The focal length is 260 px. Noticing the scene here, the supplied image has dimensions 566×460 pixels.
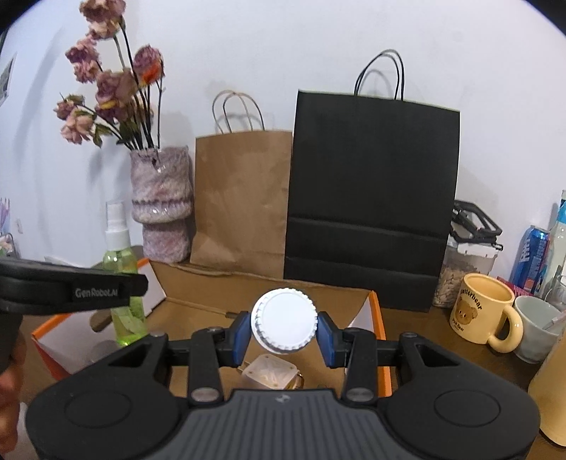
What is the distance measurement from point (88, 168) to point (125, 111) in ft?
1.464

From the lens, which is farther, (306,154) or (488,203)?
(488,203)

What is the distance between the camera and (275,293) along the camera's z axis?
143 mm

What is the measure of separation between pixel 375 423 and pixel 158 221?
508 millimetres

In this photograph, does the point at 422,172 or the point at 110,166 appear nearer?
the point at 422,172

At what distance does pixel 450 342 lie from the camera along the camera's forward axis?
31.5 cm

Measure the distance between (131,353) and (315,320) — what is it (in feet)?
0.317

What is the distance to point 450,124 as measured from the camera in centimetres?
29.2

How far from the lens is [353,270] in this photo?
0.406 meters

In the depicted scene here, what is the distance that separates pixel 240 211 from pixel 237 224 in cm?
2.5

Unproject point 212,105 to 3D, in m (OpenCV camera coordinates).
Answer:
(-0.153, -0.320, 0.479)

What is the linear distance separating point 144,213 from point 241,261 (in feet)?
0.713

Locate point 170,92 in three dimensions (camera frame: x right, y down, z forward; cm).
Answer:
(-26.5, -38.1, 48.6)

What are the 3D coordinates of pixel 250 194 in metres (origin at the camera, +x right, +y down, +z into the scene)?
(-0.059, -0.110, 0.456)

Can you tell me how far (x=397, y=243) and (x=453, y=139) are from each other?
0.185 meters

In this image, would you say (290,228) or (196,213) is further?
(196,213)

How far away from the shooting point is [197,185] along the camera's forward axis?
0.509 metres

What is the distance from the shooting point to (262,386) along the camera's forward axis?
217 millimetres

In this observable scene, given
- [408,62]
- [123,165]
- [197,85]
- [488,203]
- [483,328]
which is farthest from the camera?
[123,165]

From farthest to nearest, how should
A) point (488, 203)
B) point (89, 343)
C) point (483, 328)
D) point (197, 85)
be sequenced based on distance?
point (197, 85) → point (488, 203) → point (483, 328) → point (89, 343)

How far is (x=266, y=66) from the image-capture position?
42.4cm

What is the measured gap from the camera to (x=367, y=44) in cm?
36.0

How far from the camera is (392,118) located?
32.0cm
